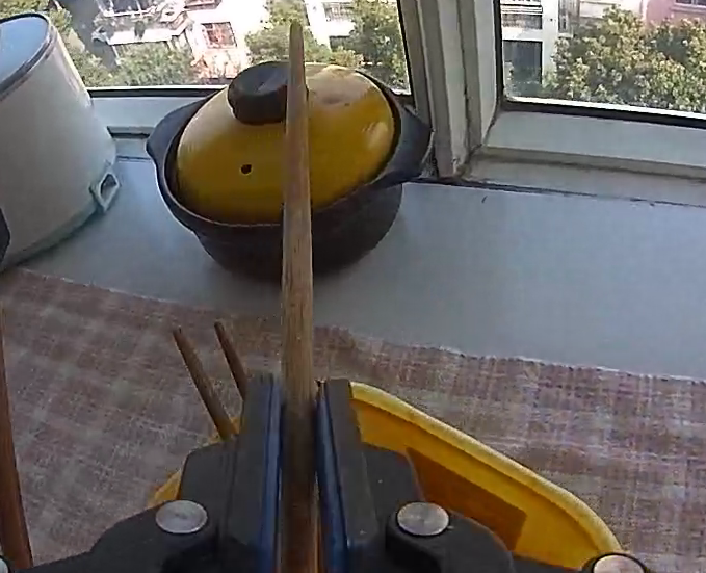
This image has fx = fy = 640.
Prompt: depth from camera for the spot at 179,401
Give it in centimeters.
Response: The depth is 38.4 cm.

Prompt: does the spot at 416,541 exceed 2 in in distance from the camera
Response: Yes.

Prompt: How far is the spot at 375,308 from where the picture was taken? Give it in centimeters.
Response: Estimated at 41.1 cm.

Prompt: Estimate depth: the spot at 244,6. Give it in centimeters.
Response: Its depth is about 47.4 cm.

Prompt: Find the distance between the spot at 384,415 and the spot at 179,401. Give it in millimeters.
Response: About 210 mm apart.

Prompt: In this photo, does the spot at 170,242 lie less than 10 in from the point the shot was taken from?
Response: No.

